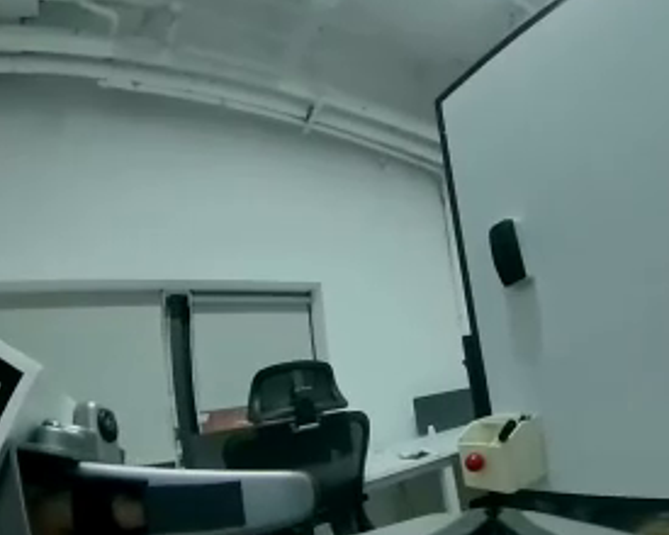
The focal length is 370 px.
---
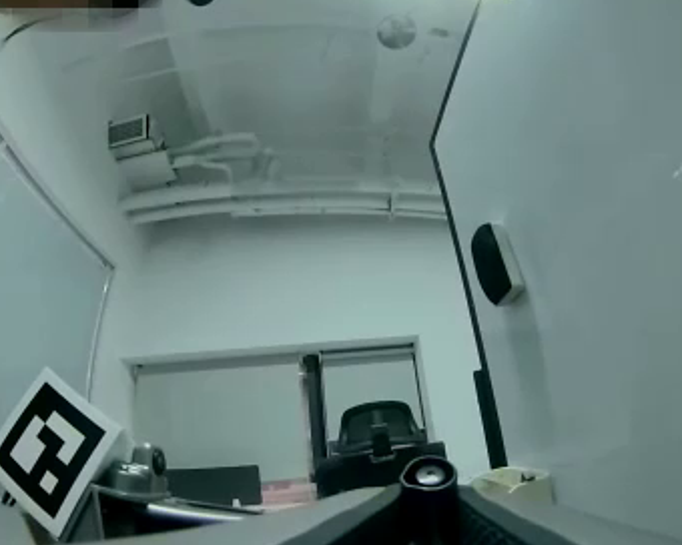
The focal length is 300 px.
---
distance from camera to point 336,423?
2.05 m.
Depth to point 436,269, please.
2.43 m.
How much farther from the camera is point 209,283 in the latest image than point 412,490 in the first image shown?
0.41 m.
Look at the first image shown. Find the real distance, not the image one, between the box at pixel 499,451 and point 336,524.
1.04 m.
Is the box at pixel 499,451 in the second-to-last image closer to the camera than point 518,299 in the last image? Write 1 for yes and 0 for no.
0
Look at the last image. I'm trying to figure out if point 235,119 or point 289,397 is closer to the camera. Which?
Point 289,397.
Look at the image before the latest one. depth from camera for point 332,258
2.50 m.
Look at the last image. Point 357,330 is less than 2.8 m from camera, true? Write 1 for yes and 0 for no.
1
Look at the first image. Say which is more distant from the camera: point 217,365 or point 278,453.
Point 217,365.
